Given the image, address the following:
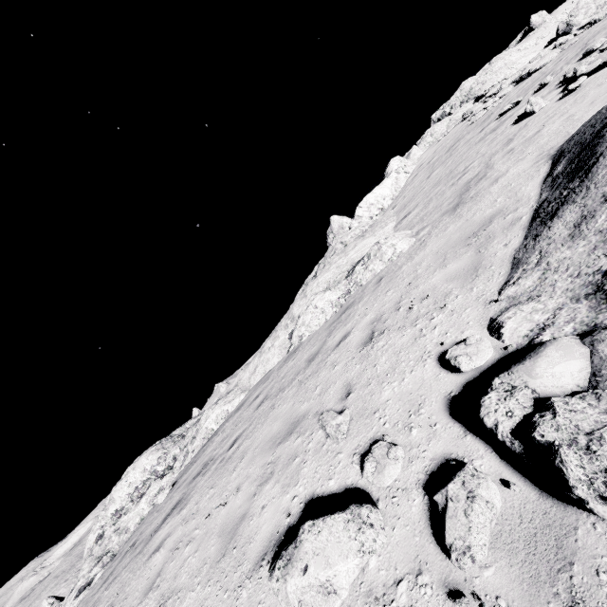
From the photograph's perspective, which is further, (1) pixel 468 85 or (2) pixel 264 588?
(1) pixel 468 85

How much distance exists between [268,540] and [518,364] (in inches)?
143

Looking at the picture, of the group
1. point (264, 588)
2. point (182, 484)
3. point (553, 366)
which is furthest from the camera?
point (182, 484)

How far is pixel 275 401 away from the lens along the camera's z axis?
7.57 meters

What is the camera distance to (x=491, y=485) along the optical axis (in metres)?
2.49

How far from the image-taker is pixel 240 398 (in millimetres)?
11797

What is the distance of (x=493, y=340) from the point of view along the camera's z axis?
380 cm

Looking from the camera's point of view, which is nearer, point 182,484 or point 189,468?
point 182,484

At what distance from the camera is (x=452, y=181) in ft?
37.3

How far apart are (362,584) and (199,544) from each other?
12.0 ft

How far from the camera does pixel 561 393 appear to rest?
244 cm

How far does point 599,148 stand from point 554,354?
4.10m

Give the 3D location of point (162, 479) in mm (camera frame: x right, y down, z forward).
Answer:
(-5554, 6938, 11969)

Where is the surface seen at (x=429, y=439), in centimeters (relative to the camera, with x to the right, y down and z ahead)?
(139, 150, 335)

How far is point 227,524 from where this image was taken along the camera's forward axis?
4902mm

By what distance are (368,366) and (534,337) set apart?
2.53 m

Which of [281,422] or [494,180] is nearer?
[281,422]

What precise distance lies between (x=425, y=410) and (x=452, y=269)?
3240 mm

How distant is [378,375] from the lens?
4.90 m

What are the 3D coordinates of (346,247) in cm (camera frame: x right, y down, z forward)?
(232, -304, 1634)

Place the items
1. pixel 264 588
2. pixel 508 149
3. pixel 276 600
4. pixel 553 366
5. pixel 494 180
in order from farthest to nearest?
pixel 508 149 → pixel 494 180 → pixel 264 588 → pixel 276 600 → pixel 553 366

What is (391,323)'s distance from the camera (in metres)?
5.91

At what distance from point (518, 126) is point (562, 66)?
6.72 metres
